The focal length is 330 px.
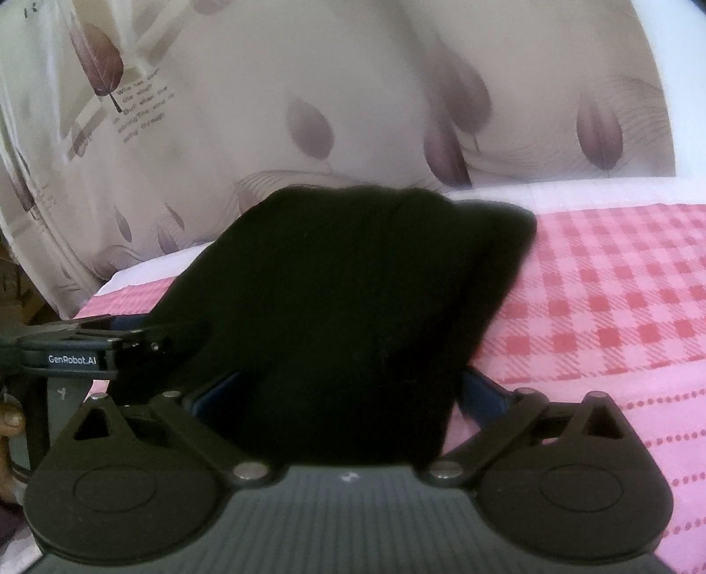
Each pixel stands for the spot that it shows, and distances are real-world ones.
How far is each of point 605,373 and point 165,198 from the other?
23.25 inches

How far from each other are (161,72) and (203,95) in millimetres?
87

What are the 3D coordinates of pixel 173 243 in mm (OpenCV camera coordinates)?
(-333, -83, 548)

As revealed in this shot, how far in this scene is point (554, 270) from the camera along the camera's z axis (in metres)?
0.187

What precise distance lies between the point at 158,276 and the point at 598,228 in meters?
0.581

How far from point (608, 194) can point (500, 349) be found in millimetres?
205

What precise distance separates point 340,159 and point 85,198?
620 mm

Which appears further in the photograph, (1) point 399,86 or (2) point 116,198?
(2) point 116,198

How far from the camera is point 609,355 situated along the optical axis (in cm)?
12.4

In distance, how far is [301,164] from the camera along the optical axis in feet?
1.245

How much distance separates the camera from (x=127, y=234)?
588mm

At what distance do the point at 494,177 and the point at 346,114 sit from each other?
0.169 meters

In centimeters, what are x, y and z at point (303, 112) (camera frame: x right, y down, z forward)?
(-5.6, -19.8, 33.4)

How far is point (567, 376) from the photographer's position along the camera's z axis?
0.420ft

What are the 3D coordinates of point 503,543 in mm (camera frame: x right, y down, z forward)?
(24, 40, 36)

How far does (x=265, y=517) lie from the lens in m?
0.044

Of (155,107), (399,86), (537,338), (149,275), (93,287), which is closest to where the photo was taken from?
(537,338)

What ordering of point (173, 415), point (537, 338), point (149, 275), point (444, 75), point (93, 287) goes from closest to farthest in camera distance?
point (173, 415) < point (537, 338) < point (444, 75) < point (149, 275) < point (93, 287)

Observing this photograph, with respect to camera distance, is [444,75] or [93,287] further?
[93,287]

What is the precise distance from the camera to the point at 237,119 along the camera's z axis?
14.08 inches

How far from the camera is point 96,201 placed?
0.544 meters

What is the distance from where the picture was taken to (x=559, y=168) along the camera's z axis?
271 mm
